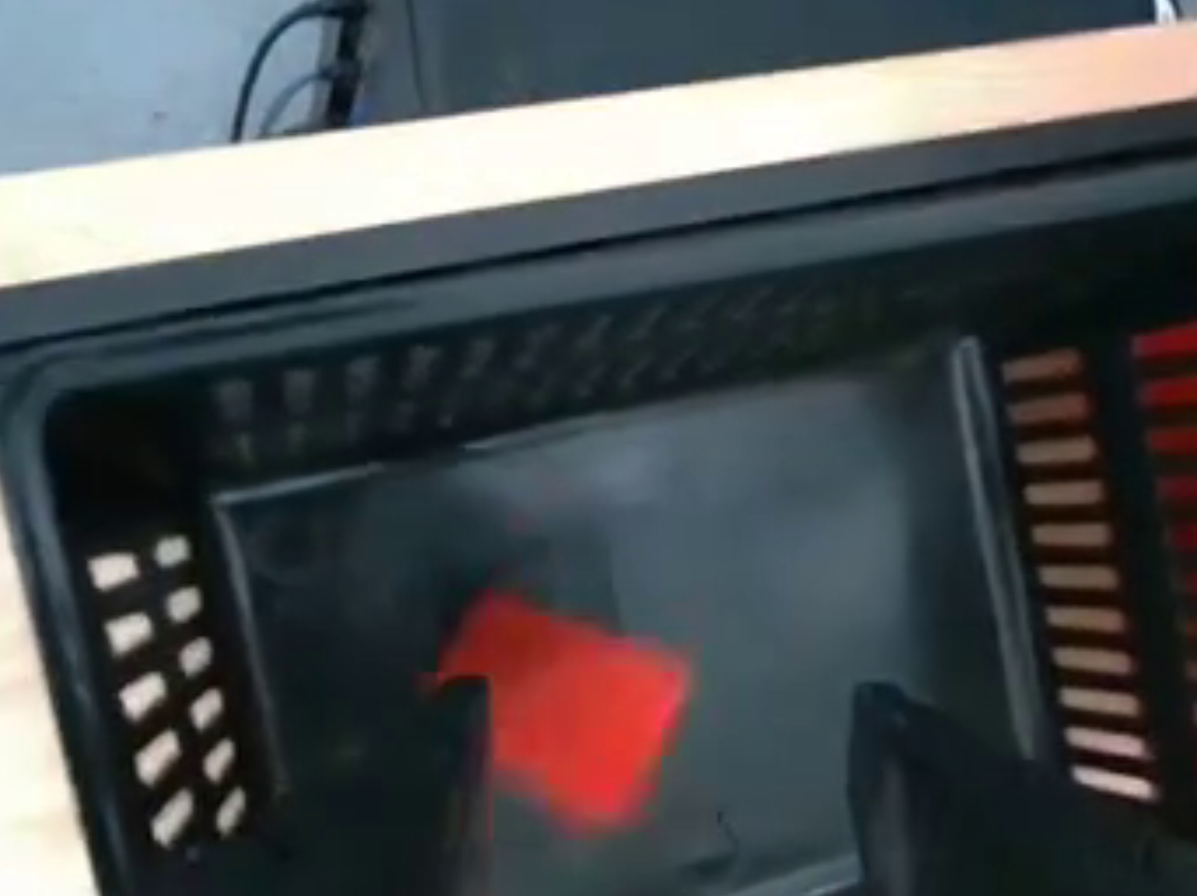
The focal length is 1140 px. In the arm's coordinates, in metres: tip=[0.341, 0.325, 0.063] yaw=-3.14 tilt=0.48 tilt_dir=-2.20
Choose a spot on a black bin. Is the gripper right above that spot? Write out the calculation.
Black bin: pixel (873, 442)
Where the gripper would land: (507, 671)
Error right in the picture: about 0.062 m
Error up in the picture: about 0.036 m
Picture right, in the arm's axes = (cos(yaw), sin(yaw)) = (cos(-3.14), sin(-3.14)) = (-1.000, -0.002)
Picture up, in the arm's axes = (-sin(yaw), cos(yaw)) = (0.002, -1.000)
Move = error right * picture right + error up * picture up = 0.062 * (-1.000, -0.002) + 0.036 * (0.002, -1.000) = (-0.062, -0.036) m
New position = tip + move = (0.341, 0.325) + (-0.062, -0.036) = (0.279, 0.289) m
Length of the move = sqrt((-0.062)^2 + (-0.036)^2) = 0.072 m
Lined up (within 0.02 m)? 0.072 >= 0.02, so no
